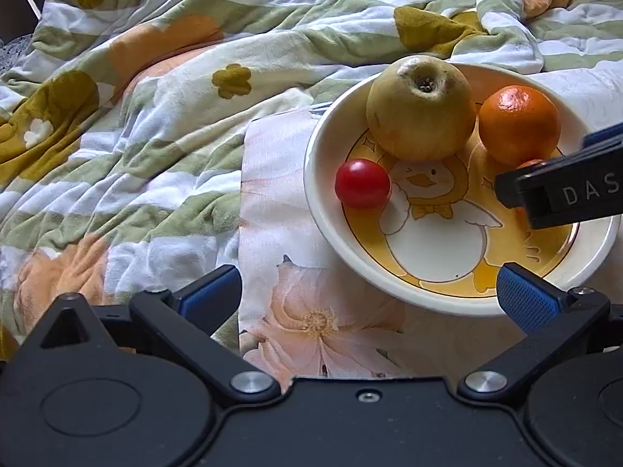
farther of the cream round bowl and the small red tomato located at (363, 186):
the cream round bowl
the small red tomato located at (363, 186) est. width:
3 centimeters
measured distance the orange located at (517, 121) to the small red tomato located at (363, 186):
10 centimeters
